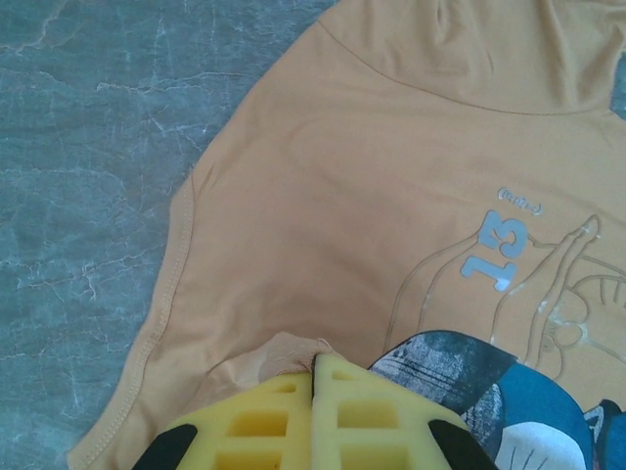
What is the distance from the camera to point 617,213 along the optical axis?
0.744ft

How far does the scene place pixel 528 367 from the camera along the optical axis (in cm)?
22.4

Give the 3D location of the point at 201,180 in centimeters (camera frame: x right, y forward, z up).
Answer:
(-6.6, 23.7, 3.4)

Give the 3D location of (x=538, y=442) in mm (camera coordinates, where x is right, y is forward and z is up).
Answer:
(134, 221, -119)

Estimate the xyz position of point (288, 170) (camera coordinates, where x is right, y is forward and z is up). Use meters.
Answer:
(-0.012, 0.236, 0.040)

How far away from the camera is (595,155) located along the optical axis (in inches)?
9.01

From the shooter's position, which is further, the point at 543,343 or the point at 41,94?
the point at 41,94

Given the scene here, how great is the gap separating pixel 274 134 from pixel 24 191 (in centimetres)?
16.3

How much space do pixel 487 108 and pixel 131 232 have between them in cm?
23.2

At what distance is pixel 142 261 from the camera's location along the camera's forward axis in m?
0.236

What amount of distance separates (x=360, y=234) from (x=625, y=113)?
0.176m

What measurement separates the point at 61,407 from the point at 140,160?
0.160 m

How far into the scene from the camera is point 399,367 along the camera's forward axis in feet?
0.744

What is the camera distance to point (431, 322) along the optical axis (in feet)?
0.747

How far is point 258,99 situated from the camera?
0.239m

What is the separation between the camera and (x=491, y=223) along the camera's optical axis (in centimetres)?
22.9

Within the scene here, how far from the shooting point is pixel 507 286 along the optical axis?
22.7cm

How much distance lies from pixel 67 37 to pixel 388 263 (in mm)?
251

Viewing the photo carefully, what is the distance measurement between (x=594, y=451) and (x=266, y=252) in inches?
8.73
